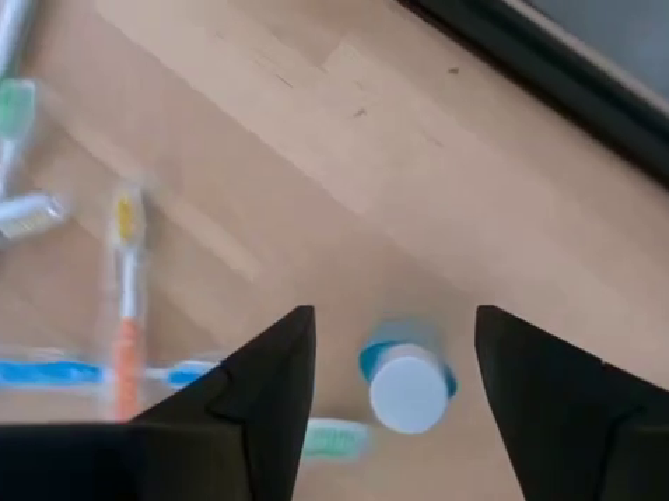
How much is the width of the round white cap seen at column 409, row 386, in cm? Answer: 2.2cm
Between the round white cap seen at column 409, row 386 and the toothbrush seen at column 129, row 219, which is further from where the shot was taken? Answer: The toothbrush
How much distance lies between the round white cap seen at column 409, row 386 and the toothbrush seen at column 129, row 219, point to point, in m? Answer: 0.176m
